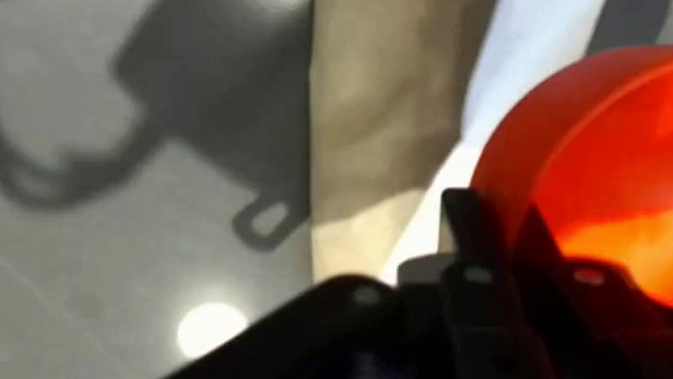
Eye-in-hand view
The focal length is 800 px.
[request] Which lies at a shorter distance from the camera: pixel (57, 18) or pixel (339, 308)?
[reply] Pixel (339, 308).
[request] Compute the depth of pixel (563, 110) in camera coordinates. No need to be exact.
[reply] Around 0.16 m.
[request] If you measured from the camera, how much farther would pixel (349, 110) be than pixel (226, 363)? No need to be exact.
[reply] Around 0.17 m.
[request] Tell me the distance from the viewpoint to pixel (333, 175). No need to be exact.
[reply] Around 0.28 m.
